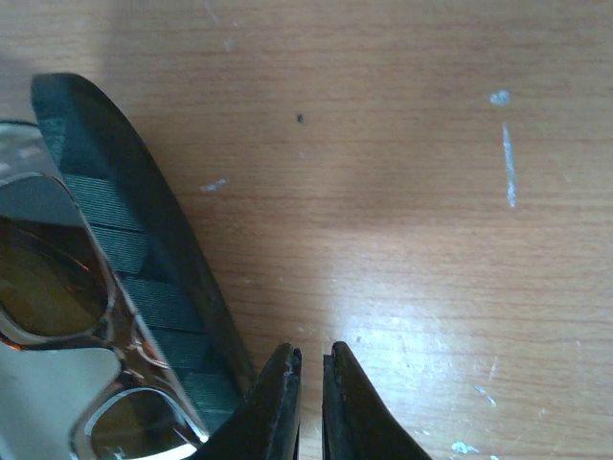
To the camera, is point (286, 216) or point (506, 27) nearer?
point (506, 27)

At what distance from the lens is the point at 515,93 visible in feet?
0.330

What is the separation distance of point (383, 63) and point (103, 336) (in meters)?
0.120

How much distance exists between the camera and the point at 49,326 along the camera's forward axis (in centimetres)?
11.9

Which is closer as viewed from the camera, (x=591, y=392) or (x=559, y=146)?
(x=559, y=146)

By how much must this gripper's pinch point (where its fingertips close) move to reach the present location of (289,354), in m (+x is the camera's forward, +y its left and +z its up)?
(-0.012, 0.005, 0.005)

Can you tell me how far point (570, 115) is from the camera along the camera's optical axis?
0.327 ft

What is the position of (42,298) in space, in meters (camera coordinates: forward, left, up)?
(0.118, 0.084, -0.022)

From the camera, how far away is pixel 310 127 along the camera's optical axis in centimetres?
11.5

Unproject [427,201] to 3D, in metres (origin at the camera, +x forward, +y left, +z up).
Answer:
(0.115, -0.037, 0.008)

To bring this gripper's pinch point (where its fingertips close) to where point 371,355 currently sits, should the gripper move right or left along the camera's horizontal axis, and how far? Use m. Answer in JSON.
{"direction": "right", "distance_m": 0.022}

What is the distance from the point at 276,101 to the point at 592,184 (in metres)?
0.094

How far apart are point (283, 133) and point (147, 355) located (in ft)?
0.270

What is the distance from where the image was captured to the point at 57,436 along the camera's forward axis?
4.91 inches

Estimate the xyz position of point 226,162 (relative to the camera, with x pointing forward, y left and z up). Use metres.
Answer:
(0.124, 0.026, 0.022)

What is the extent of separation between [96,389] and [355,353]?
0.089 metres

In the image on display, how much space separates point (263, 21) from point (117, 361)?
0.377ft

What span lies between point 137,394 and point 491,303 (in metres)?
0.119

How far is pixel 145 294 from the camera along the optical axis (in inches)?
4.06

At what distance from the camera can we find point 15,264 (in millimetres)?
117

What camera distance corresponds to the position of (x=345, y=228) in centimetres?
12.3

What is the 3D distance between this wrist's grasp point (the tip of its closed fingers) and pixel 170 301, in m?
0.042

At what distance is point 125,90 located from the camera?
12.3cm

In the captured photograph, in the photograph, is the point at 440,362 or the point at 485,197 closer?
the point at 485,197

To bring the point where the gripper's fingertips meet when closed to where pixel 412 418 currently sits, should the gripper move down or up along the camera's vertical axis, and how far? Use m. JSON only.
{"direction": "down", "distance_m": 0.039}
